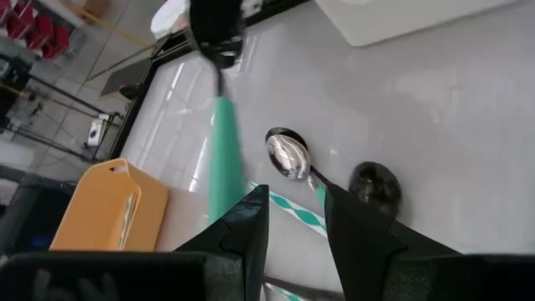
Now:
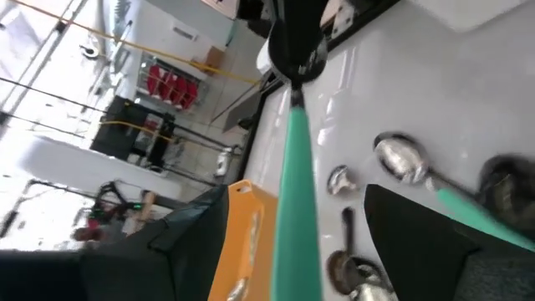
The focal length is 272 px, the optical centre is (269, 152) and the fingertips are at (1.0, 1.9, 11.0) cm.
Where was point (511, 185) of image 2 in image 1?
[370, 188]
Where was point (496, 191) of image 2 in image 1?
[360, 192]
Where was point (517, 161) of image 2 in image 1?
[377, 168]
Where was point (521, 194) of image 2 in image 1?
[377, 197]
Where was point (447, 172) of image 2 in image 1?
[325, 172]
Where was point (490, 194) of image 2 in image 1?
[356, 194]
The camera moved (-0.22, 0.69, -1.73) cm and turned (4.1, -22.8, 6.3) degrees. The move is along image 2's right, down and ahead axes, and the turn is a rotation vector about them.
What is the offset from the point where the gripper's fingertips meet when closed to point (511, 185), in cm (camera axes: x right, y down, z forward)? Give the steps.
Match in image 1: (370, 188)
Lens distortion: small, but there's too little parallax to triangulate reliably
Depth ≈ 18.8 cm
Right of the camera ≈ 16.9 cm
Down from the camera ≈ 2.3 cm
Offset = (right, down, depth) - fingertips = (16.9, 2.3, 18.8) - (1.0, 1.9, 11.0) = (15.9, 0.4, 7.8) cm
Between the fingers? no
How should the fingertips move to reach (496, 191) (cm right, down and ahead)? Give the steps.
Match in image 1: (360, 192)
Lens distortion: small, but there's too little parallax to triangulate reliably
Depth ≈ 19.5 cm
Right of the camera ≈ 16.5 cm
Down from the camera ≈ 2.8 cm
Offset = (right, down, depth) - fingertips = (16.5, 2.8, 19.5) - (1.0, 1.9, 11.0) = (15.5, 0.9, 8.5) cm
Between the fingers? no
